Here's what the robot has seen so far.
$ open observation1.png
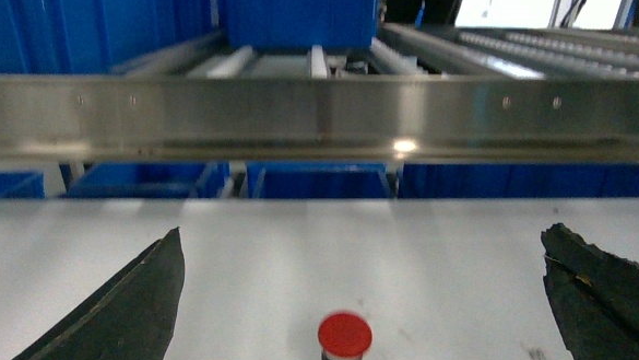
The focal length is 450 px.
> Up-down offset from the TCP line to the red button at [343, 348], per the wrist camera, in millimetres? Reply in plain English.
The up/down move of the end effector in its own frame that lines it up with the red button at [343, 348] is 190 mm down.
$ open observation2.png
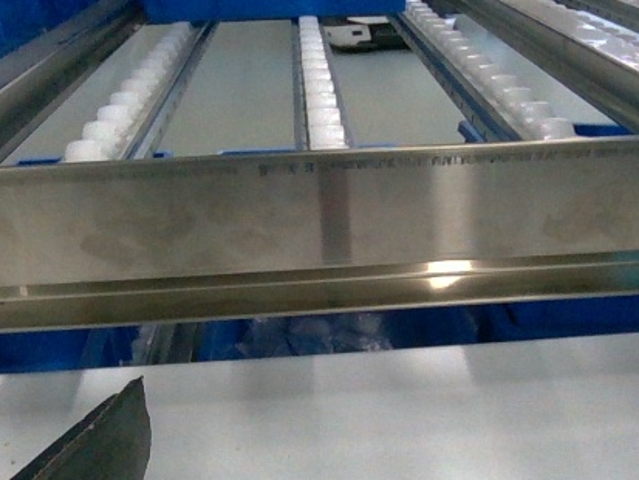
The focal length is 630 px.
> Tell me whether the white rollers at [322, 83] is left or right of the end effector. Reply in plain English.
The lateral correction needed for the white rollers at [322, 83] is to the left.
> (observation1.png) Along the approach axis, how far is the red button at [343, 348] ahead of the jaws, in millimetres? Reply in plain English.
Only counting the approach direction, the red button at [343, 348] is forward of the fingertip plane by 113 mm.
